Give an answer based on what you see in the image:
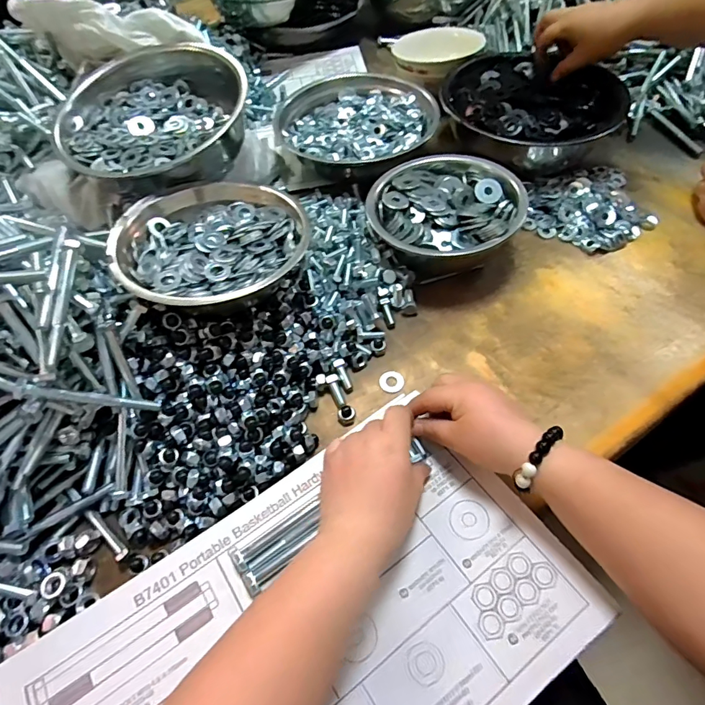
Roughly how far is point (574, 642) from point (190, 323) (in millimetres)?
402

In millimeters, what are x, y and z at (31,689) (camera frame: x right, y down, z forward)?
(-217, 228, 307)

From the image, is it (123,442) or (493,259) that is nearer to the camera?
(123,442)

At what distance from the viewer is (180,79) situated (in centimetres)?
59.5

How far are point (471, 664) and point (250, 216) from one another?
431 mm

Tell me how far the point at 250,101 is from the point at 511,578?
766 mm

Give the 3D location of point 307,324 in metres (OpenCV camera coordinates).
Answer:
(-0.045, -0.028, 0.457)

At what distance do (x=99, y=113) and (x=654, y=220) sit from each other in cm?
69.7

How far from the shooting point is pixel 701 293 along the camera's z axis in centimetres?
51.0

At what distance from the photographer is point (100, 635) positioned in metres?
0.329

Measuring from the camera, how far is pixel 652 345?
1.534ft

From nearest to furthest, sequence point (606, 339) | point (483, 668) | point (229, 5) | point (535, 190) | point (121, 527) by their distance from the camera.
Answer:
1. point (483, 668)
2. point (121, 527)
3. point (606, 339)
4. point (535, 190)
5. point (229, 5)

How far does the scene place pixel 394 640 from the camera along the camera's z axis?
0.319 metres

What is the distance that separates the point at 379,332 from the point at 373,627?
10.71 inches

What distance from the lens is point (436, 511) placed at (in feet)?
1.206

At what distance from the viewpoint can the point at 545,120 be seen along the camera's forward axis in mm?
593

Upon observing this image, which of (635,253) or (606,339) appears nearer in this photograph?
(606,339)

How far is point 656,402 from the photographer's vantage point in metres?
0.437

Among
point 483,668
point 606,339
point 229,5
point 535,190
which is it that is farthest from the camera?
point 229,5

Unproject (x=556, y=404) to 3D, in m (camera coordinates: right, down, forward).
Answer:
(0.196, 0.050, 0.437)

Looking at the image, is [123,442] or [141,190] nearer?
[123,442]

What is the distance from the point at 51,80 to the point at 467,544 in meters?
0.746

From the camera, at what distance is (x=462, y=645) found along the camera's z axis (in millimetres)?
314
